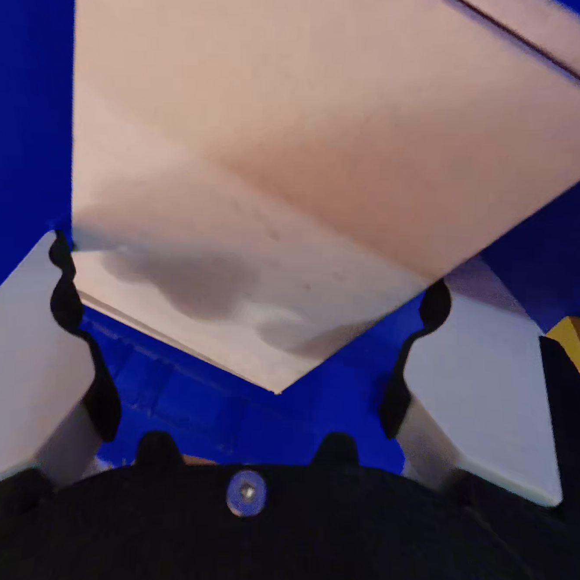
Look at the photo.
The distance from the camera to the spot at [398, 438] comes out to 7.9cm.
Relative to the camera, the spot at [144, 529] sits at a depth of 4.8cm.
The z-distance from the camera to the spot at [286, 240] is 9.6cm.
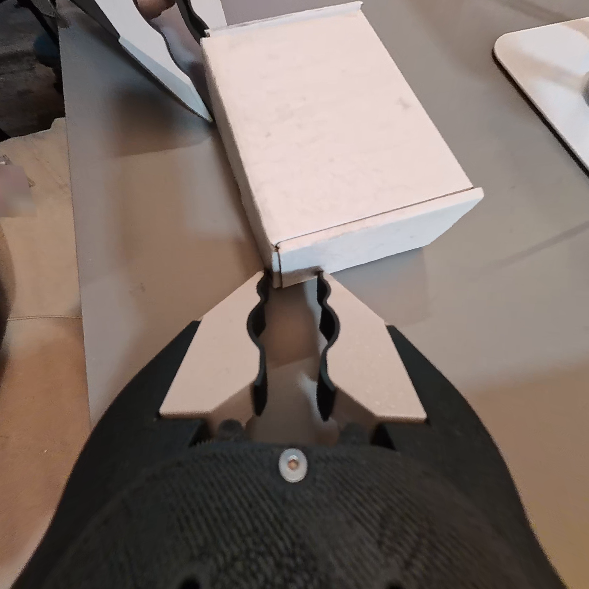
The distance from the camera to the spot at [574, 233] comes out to 17.9cm.
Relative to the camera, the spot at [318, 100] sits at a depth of 13.5cm.
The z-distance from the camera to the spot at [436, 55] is 23.0cm.
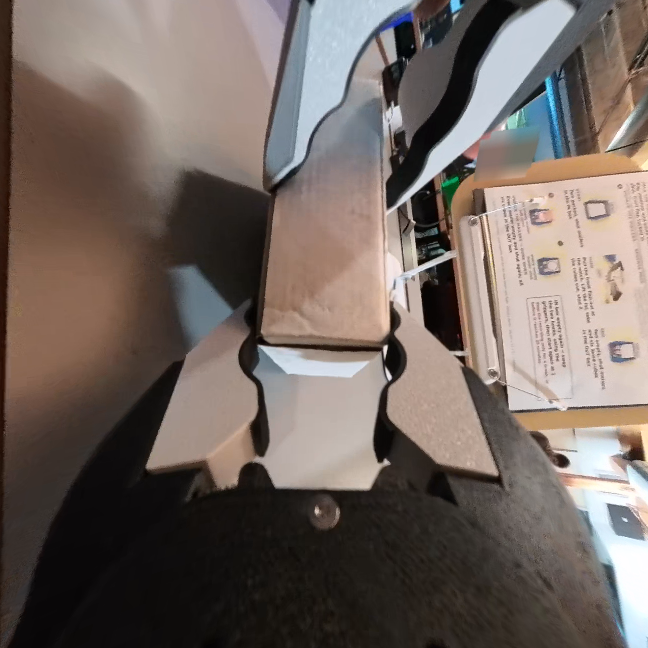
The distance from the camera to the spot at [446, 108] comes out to 11.8cm.
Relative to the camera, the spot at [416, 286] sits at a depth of 71.5cm.
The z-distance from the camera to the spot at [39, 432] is 9.4cm.
